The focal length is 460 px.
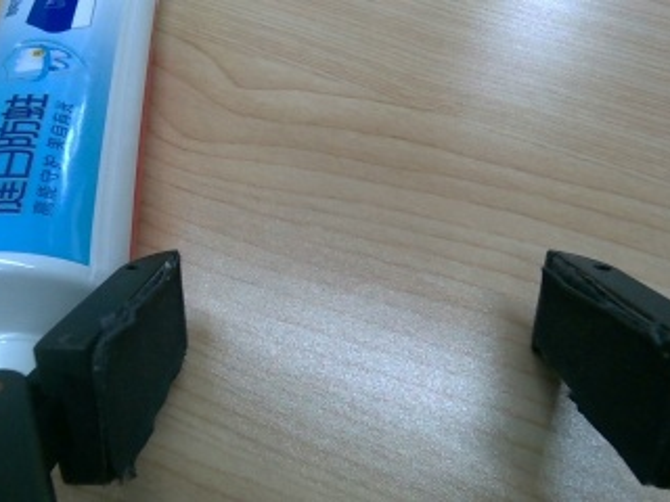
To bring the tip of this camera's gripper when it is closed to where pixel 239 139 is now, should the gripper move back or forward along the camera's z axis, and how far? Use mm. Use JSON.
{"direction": "forward", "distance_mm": 21}

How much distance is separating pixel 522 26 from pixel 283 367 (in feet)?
0.47

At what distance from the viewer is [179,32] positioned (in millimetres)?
156

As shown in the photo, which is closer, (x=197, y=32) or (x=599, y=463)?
(x=599, y=463)

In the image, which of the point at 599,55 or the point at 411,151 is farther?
the point at 599,55

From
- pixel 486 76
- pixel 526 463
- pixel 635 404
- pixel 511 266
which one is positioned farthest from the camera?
pixel 486 76

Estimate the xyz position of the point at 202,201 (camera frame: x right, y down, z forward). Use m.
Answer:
(-0.036, -0.013, 0.123)

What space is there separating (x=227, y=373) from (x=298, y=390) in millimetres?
17

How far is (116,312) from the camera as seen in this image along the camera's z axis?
0.06m

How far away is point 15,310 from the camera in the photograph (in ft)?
0.24

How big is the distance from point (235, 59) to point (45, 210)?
93mm

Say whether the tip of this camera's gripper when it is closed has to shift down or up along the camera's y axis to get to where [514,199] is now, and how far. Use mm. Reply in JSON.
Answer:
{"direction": "up", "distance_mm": 20}

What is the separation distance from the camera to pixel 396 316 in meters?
0.11

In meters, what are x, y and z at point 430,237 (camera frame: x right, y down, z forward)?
(0.025, -0.004, 0.120)

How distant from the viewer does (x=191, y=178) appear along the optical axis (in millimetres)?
127

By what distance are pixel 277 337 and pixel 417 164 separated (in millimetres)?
63

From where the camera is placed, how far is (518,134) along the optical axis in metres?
0.14

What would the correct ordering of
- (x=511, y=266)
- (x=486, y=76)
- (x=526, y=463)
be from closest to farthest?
(x=526, y=463)
(x=511, y=266)
(x=486, y=76)

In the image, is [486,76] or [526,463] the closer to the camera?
[526,463]

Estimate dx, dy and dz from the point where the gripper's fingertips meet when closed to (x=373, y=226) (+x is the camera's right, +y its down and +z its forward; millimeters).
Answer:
(5, -13, 8)

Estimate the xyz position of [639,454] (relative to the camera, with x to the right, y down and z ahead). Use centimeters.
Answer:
(4.4, 2.9, 6.7)

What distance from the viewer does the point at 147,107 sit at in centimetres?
14.0

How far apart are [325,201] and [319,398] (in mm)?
52

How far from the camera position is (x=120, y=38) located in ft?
0.39

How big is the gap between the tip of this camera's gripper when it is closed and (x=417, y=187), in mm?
33

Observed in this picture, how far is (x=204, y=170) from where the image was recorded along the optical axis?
0.13 m

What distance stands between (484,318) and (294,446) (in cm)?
5.3
